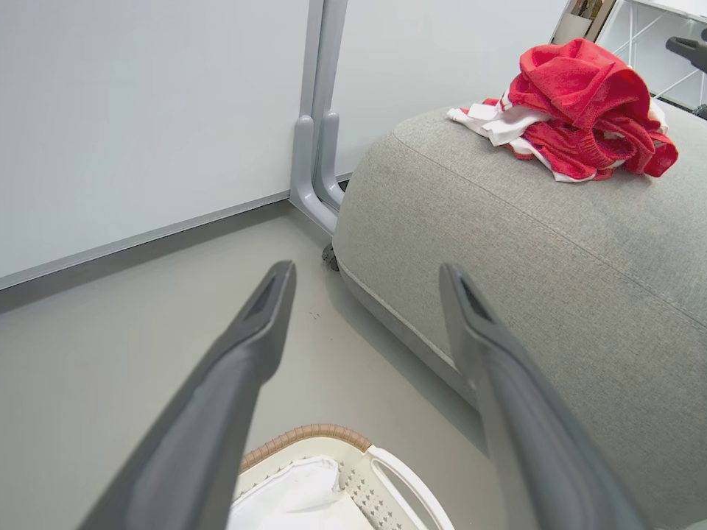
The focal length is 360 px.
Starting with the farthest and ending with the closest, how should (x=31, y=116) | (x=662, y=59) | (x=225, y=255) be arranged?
(x=662, y=59) > (x=225, y=255) > (x=31, y=116)

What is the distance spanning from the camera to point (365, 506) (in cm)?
37.3

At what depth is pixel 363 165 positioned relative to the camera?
1.592 ft

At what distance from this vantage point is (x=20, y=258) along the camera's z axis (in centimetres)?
47.1

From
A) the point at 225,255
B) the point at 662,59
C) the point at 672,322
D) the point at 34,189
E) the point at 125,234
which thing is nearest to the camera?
the point at 672,322

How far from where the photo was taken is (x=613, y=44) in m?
3.053

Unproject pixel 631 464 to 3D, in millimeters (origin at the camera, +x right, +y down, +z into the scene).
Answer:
(274, 197, 345)

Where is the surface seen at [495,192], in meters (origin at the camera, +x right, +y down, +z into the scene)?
(0.154, -0.079, 0.383)

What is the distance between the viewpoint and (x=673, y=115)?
71.9 centimetres

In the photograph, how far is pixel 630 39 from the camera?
294.2 cm

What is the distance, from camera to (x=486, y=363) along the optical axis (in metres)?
0.074

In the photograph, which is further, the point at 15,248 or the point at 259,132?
the point at 259,132

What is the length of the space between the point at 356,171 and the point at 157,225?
1.129 feet

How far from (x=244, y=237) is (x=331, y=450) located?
485 millimetres

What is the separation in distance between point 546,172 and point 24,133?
594 mm

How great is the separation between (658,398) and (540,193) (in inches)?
8.61

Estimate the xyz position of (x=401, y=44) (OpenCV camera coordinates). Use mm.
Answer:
(99, -456, 718)

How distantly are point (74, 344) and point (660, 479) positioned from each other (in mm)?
713

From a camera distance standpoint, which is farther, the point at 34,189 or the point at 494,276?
the point at 34,189

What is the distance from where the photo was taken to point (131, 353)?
508 mm

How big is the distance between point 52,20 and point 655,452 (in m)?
0.740

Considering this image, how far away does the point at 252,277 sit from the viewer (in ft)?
2.155

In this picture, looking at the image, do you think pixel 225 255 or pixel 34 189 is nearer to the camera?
pixel 34 189
